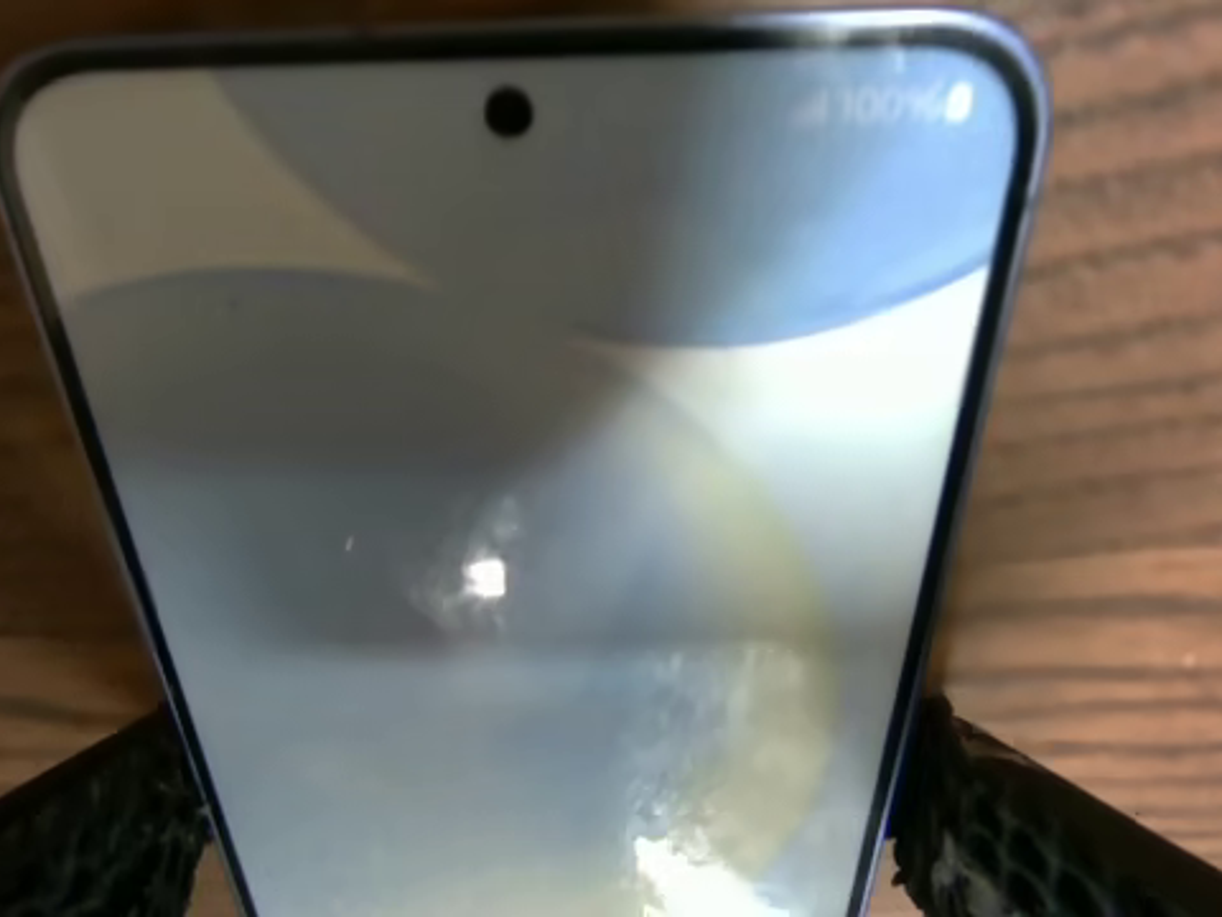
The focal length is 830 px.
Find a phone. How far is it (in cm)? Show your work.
Position in the image: (518, 459)
Edges: (101, 482), (969, 460)
Size in the image = √((969 - 101)² + (482 - 460)²) = 868 px
Physical size ≈ 8.0 cm
Distance = focal length × physical size / size in the image = 830 × 8.0 / 868 = 7.6 cm
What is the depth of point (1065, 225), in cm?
7.1
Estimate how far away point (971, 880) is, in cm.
8.5
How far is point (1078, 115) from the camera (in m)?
0.07
